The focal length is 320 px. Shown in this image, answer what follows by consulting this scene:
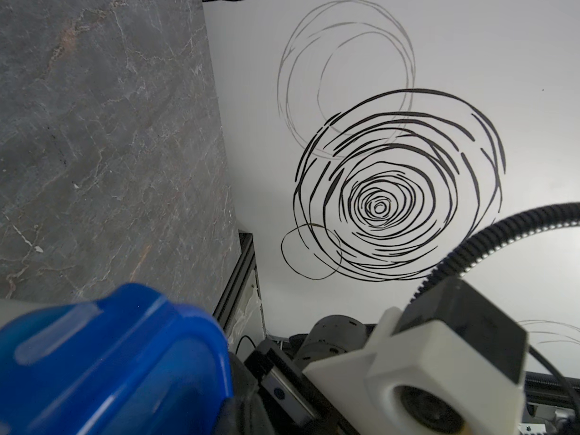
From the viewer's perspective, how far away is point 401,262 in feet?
1.981

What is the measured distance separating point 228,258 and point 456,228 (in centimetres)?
37.0

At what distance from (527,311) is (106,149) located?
0.696 meters

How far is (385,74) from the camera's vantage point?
1.535 feet

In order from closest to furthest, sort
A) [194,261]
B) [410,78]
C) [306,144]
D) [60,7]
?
[60,7] → [194,261] → [410,78] → [306,144]

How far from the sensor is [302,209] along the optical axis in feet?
1.906

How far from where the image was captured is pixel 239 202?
58.9cm

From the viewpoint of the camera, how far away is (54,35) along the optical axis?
0.603 ft

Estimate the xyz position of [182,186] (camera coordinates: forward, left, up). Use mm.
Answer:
(355, 126, 33)

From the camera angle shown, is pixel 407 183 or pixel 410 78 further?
pixel 407 183

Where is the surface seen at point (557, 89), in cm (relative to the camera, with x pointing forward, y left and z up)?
(45.5, -32.5, 14.8)

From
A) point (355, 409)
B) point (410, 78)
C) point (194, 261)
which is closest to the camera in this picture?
point (355, 409)

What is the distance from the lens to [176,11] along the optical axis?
33.5 centimetres

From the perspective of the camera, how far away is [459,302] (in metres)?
0.116

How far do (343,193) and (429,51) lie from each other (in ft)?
0.710

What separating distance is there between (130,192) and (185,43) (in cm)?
19.5

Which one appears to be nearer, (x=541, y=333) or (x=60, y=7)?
(x=60, y=7)

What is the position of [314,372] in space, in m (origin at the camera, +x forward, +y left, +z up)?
(0.157, -0.010, -0.071)

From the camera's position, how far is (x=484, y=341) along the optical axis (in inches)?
4.32

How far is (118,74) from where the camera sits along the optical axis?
245 millimetres

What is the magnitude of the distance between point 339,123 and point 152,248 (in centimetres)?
33.6

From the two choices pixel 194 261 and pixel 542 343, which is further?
pixel 542 343

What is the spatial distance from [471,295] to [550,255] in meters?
0.551
